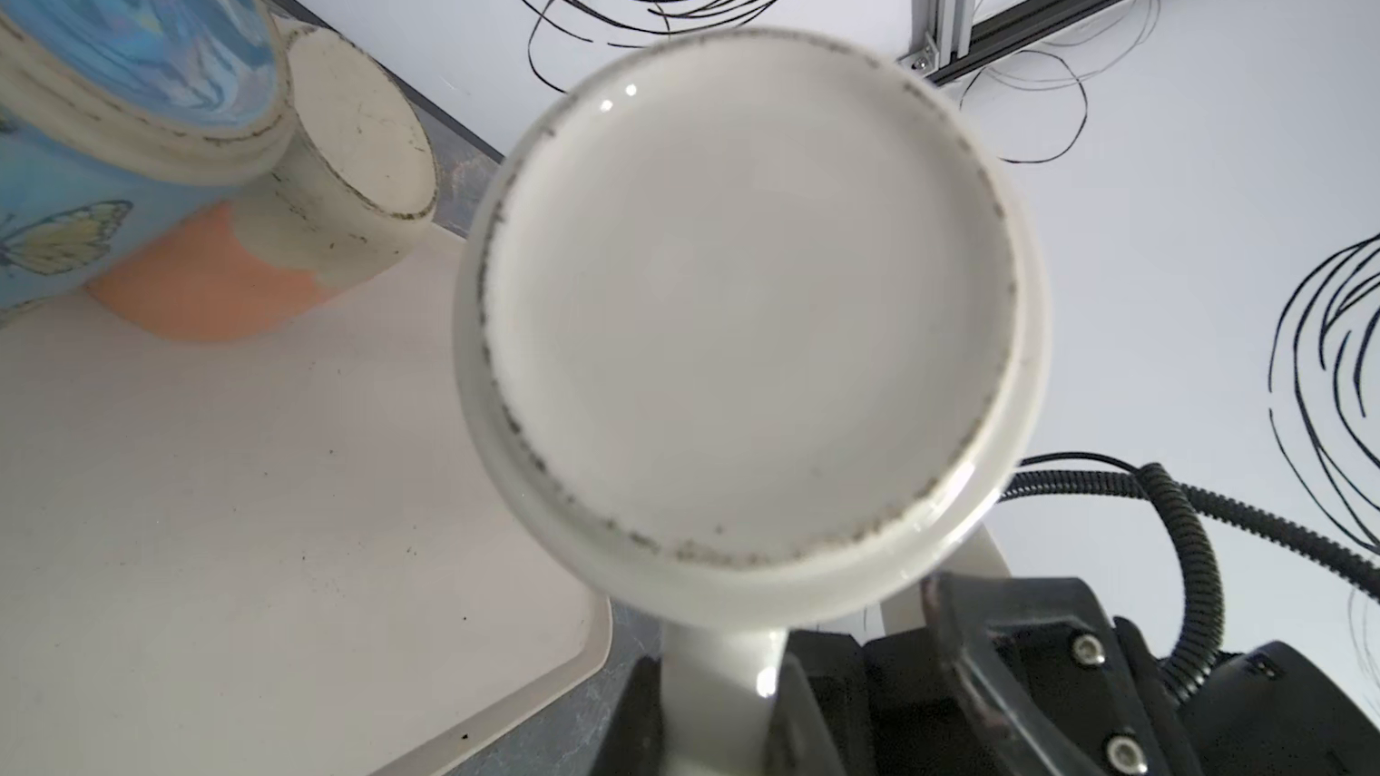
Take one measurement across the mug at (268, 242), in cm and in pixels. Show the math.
True size ≈ 11.6 cm
Edges: (199, 340), (387, 77)
Apparent size = √((387 - 199)² + (340 - 77)²) = 323 px
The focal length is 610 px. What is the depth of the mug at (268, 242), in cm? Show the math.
Depth = focal length × true size / apparent size = 610 × 11.6 / 323 = 21.9 cm
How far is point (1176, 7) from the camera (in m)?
0.594
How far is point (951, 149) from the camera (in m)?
0.068
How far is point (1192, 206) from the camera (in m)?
0.561
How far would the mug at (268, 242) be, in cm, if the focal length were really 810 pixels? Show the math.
Depth = focal length × true size / apparent size = 810 × 11.6 / 323 = 29.1 cm
